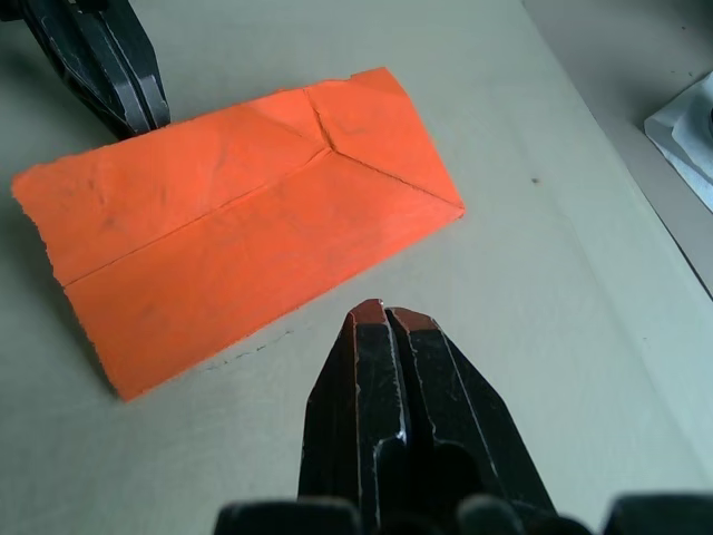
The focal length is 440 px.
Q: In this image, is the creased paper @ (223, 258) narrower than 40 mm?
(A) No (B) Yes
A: (A) No
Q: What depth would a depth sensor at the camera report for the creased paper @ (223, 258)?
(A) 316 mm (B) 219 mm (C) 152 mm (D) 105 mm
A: (C) 152 mm
